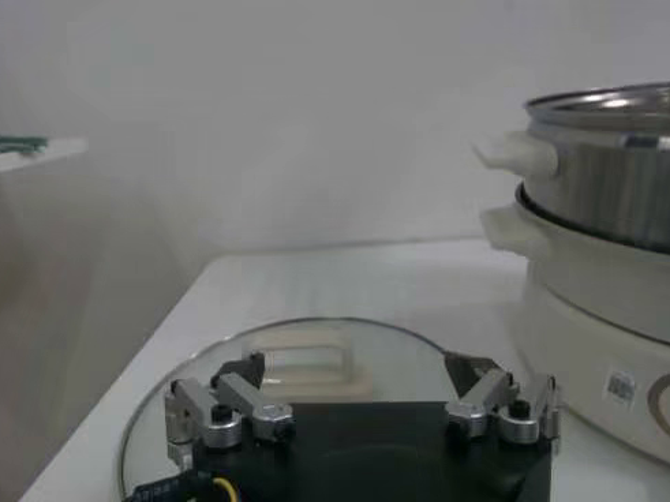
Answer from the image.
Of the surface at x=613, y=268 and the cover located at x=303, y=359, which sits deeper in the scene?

The cover located at x=303, y=359

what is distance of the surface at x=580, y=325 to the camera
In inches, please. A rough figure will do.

Approx. 12 inches

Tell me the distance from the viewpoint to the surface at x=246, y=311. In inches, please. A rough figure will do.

Approx. 21 inches

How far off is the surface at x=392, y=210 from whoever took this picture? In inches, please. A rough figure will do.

Approx. 27 inches

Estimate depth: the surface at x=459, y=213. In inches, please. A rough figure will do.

Approx. 27 inches

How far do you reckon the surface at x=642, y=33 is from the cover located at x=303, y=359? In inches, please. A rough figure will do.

Approx. 24 inches

